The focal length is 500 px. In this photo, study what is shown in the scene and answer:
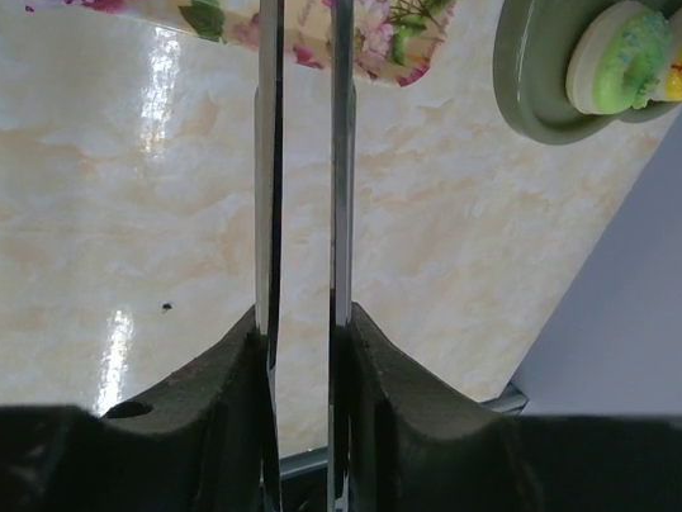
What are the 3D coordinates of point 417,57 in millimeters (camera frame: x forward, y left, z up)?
(247, -38, 99)

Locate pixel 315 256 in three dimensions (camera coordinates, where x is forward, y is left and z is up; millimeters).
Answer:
(305, 16, 0)

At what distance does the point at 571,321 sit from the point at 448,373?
190 millimetres

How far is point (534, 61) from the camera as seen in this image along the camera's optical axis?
0.29m

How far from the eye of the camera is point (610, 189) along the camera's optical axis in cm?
45.9

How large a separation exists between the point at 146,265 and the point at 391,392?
0.19 m

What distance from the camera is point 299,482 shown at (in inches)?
17.48

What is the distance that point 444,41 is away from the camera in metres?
0.24

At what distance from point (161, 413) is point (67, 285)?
0.19 meters

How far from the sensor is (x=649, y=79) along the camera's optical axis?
324 mm

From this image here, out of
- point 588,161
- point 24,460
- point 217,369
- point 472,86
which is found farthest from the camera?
point 588,161

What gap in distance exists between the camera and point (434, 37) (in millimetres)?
243

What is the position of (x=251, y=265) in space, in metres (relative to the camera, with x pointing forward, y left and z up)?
(0.282, 0.051, -0.005)

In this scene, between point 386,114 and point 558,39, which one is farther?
point 558,39

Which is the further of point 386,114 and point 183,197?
point 386,114

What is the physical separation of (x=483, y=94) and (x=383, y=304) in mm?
160

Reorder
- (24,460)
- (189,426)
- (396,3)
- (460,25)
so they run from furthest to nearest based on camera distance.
(460,25)
(396,3)
(189,426)
(24,460)

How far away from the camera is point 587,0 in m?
0.30

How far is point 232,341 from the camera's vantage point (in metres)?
0.11

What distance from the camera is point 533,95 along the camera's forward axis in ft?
1.02

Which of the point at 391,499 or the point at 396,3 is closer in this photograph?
the point at 391,499

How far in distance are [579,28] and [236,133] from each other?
227 mm

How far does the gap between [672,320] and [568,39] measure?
1.111ft
